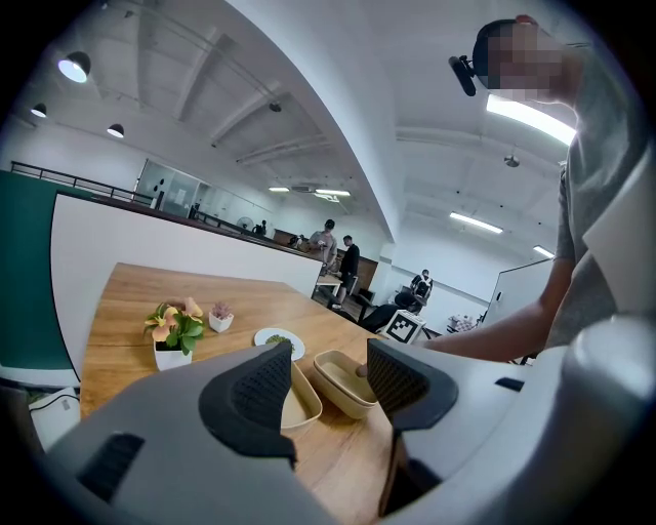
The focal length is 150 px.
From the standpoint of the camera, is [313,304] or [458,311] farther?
[458,311]

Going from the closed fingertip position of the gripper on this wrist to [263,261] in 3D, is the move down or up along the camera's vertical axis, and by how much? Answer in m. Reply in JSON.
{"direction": "up", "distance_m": 0.064}

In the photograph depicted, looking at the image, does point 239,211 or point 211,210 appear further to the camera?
point 239,211

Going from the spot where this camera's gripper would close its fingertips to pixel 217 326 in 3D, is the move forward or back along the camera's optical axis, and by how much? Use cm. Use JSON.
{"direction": "forward", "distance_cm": 24.3}

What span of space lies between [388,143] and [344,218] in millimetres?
3302

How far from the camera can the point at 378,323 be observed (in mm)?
1133

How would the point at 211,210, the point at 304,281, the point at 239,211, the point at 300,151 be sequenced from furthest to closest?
1. the point at 239,211
2. the point at 211,210
3. the point at 300,151
4. the point at 304,281

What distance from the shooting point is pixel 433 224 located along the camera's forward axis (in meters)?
3.98

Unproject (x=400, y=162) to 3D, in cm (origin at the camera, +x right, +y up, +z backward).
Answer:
(147.4, 203.1, -261.0)

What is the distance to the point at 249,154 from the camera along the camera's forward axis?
4218 mm

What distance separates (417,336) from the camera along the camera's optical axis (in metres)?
0.28

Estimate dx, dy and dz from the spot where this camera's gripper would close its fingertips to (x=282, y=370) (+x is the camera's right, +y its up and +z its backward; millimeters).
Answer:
(-38, -20, 19)

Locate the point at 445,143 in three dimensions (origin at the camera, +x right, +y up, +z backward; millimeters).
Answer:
(1913, 1948, -1745)

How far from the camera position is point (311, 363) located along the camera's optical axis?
401mm

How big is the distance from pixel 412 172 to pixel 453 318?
3.89 meters

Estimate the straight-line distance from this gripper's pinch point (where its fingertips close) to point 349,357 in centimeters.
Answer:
32.9

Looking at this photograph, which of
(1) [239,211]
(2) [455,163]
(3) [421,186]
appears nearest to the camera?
(2) [455,163]

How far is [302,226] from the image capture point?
18.201 feet

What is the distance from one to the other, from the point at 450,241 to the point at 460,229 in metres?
0.49

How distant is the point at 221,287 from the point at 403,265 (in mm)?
4548

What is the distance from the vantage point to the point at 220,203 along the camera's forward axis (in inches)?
194.41

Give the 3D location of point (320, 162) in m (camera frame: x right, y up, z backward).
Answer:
(-0.176, 2.782, -3.808)

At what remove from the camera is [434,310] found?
12.217 ft

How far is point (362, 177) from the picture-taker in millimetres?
1843

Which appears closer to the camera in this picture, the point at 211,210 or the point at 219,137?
the point at 219,137

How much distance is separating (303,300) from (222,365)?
2.923ft

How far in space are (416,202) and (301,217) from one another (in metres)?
3.84
